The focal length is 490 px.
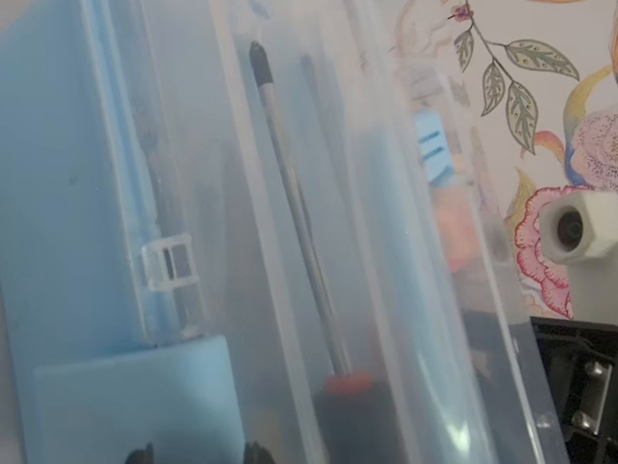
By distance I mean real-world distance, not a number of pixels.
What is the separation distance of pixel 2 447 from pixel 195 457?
0.274 feet

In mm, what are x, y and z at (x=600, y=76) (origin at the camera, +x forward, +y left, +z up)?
(671, -338, 178)

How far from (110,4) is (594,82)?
68.9 centimetres

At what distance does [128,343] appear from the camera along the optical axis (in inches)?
4.50

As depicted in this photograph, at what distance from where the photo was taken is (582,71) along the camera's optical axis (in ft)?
2.220

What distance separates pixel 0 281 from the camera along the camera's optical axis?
140 millimetres

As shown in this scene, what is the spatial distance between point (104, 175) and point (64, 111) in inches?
0.92

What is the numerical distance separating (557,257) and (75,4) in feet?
0.865

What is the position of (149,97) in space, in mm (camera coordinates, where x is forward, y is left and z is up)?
(114, 40, 31)

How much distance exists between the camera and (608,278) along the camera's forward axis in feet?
0.898

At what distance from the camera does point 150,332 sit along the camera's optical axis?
0.111 meters

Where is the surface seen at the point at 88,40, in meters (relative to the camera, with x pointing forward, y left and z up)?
(0.109, 0.054, 0.044)

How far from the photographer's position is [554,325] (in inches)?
9.35

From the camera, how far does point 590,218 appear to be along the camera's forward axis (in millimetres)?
270

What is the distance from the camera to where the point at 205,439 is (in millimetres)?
93

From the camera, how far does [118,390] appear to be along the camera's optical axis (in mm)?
100

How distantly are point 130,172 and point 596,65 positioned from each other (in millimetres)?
699
